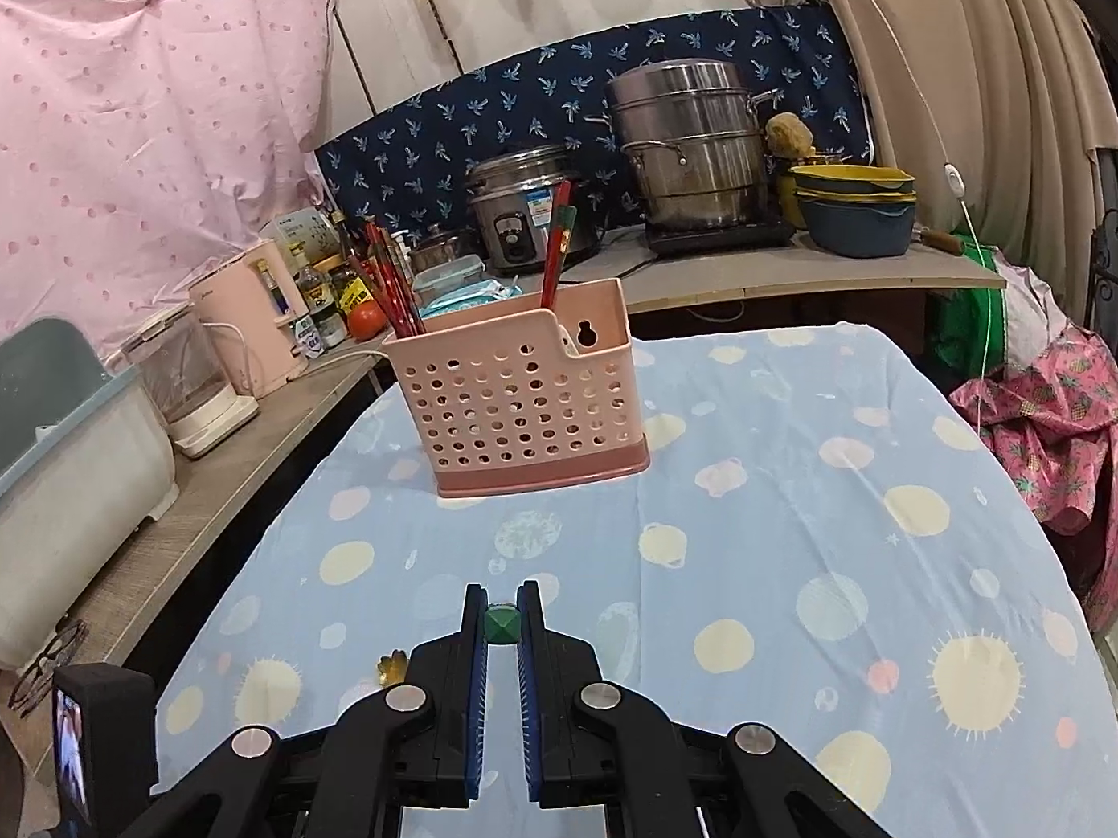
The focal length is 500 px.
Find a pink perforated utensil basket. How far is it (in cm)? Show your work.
Location: (507, 410)
Edges: (412, 413), (633, 373)
Size in the image = √((633 − 412)² + (413 − 373)²) = 225 px
True size ≈ 17.7 cm
Distance from the camera = focal length × true size / size in the image = 500 × 17.7 / 225 = 39.3 cm
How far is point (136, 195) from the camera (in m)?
0.64
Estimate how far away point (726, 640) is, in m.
0.25
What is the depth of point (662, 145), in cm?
67.2
